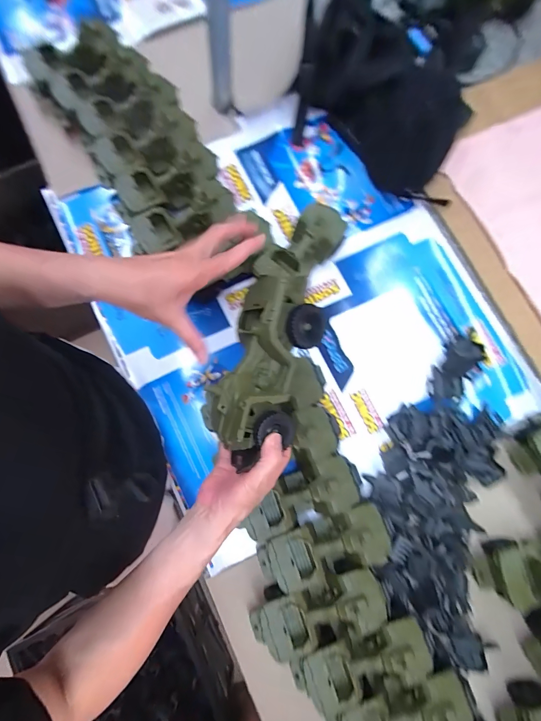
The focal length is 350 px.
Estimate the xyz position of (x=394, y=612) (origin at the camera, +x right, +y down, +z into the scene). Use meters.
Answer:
(0.178, 0.369, 0.470)

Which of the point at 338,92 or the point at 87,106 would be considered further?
the point at 338,92

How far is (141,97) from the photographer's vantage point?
25.17 inches

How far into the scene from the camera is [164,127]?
620 mm

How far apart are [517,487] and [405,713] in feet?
1.25

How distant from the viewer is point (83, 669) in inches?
9.81

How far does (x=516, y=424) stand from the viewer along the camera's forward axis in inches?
24.08

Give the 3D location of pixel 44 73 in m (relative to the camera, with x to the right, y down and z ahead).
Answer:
(-0.391, -0.480, 0.633)

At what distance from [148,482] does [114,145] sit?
0.56 m

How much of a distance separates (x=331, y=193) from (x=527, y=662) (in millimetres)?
828

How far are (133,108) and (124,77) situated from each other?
0.06m

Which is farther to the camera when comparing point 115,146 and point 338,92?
point 338,92

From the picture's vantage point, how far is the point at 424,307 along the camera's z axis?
66.2 cm

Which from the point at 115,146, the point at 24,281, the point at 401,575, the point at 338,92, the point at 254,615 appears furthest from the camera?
the point at 338,92

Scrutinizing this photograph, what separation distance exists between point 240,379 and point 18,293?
9.01 inches

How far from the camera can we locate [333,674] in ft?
1.39

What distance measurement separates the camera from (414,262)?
2.251 ft

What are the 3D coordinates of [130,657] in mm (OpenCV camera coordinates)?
(-127, 269, 267)

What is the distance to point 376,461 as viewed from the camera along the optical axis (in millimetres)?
572

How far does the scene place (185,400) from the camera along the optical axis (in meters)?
0.57

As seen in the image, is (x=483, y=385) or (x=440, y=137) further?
(x=440, y=137)

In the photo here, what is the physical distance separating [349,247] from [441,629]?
64.2cm

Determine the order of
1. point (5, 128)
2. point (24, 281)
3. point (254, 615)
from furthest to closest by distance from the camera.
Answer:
point (5, 128) → point (254, 615) → point (24, 281)
